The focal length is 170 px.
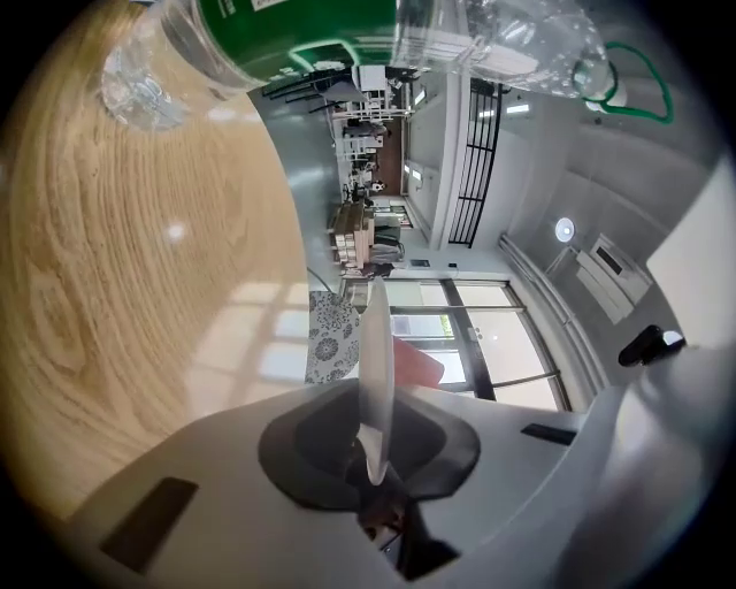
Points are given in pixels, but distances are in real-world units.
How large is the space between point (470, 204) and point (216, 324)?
195.66 inches

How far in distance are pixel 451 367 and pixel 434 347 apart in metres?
0.433

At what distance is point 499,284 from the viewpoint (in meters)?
3.632

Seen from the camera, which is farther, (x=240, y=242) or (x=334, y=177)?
(x=334, y=177)

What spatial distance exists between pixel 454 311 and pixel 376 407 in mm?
3577

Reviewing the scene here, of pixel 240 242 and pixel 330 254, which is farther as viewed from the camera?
pixel 330 254

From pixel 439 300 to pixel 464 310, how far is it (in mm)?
525

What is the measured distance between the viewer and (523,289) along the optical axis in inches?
124.77

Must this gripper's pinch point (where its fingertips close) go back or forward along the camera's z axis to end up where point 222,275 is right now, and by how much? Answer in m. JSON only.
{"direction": "forward", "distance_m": 0.033}

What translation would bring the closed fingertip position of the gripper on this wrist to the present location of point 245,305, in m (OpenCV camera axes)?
(-0.148, -0.041, 0.070)

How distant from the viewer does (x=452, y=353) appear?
8.726ft

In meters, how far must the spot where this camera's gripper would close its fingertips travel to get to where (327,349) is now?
0.587

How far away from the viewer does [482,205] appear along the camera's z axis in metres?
3.576

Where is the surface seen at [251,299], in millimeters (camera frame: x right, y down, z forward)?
(-139, 6, 190)

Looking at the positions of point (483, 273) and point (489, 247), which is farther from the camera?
point (489, 247)

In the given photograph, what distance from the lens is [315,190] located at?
87.54 inches

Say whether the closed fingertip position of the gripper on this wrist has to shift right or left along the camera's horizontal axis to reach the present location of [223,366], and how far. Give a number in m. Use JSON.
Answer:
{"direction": "left", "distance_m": 0.151}

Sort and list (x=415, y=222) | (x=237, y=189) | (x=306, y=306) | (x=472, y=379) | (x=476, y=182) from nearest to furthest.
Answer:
(x=237, y=189), (x=306, y=306), (x=472, y=379), (x=476, y=182), (x=415, y=222)

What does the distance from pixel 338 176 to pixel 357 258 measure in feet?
6.941

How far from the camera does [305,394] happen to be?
3.29 inches

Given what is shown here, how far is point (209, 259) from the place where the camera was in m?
0.126

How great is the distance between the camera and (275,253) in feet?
0.792

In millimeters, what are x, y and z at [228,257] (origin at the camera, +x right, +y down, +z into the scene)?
(-140, -38, 149)

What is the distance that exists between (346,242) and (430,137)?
360.1 centimetres

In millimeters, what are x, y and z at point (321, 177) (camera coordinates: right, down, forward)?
(-692, -1855, 2410)

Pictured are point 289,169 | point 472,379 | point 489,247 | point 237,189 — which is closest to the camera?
point 237,189

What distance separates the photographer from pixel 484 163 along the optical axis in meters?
2.918
